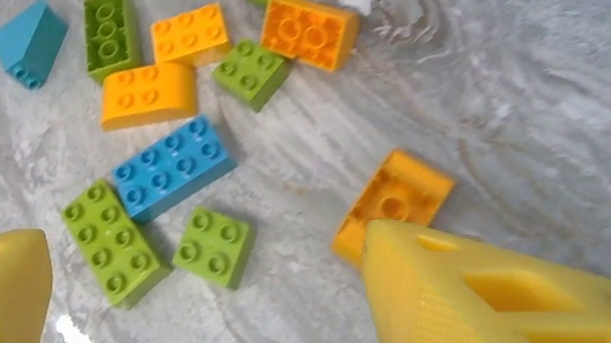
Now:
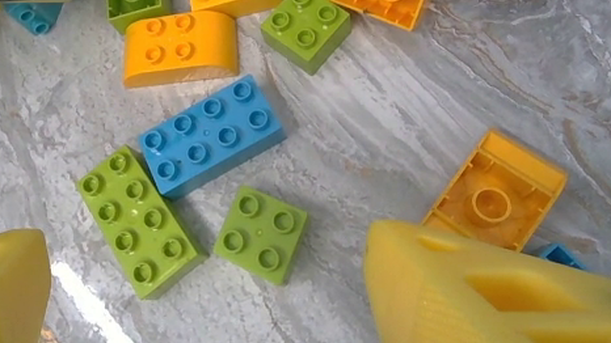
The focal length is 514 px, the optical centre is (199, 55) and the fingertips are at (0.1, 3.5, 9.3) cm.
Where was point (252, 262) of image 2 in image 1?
[203, 268]
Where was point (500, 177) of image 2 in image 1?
[401, 187]
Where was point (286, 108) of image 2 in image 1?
[236, 141]
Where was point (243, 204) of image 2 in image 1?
[196, 221]
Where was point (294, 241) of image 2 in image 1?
[238, 249]
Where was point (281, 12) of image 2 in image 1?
[227, 61]
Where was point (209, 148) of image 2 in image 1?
[169, 176]
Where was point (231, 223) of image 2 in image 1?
[186, 237]
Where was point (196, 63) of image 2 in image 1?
[160, 106]
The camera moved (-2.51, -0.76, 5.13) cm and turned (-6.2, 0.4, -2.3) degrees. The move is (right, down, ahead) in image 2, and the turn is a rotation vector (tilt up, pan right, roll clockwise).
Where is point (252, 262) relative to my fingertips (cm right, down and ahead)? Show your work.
In image 1: (203, 268)
Lens distortion: small
With the camera's turn undone = (203, 268) rotated by (6.2, -0.4, 2.3) degrees = (192, 205)
Shift in x = 192 - 252 = -60 px
Pixels from centre = 192 - 199 = -7 px
Depth = (focal length · move right - pixels from centre · move ahead) / shift = (514 · (-2.51) - (-7) · 5.13) / (-60) = (-1290.14 - (-35.91)) / (-60) = -1254.23 / (-60) = 20.9 cm
Right of the camera = (x - centre x) · depth / focal length = (252 - 199) · 20.9 / 514 = 2.2 cm
Down from the camera = (y - centre y) · depth / focal length = (262 - 55) · 20.9 / 514 = 8.4 cm
Offset = (right, down, depth) - fingertips = (2.2, 8.4, 20.9) - (0.1, 3.5, 9.3) = (2.1, 4.9, 11.6) cm
Between the fingers? no
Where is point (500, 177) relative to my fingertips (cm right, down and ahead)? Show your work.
In image 1: (401, 187)
Lens distortion: small
With the camera's turn undone = (401, 187) rotated by (6.2, -0.4, 2.3) degrees = (388, 136)
Shift in x = 388 - 500 = -112 px
Pixels from centre = 388 - 199 = 189 px
Depth = (focal length · move right - pixels from centre · move ahead) / shift = (514 · (-2.51) - 189 · 5.13) / (-112) = (-1290.14 - 969.57) / (-112) = -2259.71 / (-112) = 20.2 cm
Right of the camera ≈ 12.0 cm
Down from the camera ≈ 4.9 cm
Offset = (right, down, depth) - fingertips = (12.0, 4.9, 20.2) - (0.1, 3.5, 9.3) = (11.9, 1.4, 10.9) cm
Between the fingers? no
